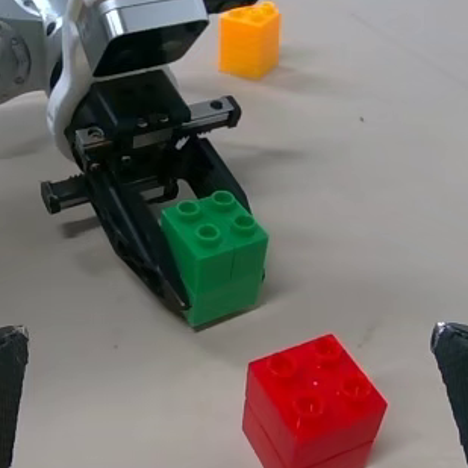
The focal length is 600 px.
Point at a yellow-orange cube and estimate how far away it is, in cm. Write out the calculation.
Position in the image: (249, 38)
Endpoints: (218, 40), (280, 40)
Apparent span = 280 - 218 = 62 px
Actual span ~ 4.1 cm
Depth = focal length * actual span / apparent span = 600 * 4.1 / 62 = 39.7 cm
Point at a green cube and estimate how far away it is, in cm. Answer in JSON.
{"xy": [215, 255], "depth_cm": 21.6}
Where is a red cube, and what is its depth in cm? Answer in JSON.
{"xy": [314, 412], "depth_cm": 16.9}
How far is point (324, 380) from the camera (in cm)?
17.7
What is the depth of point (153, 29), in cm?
20.2
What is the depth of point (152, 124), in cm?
24.6
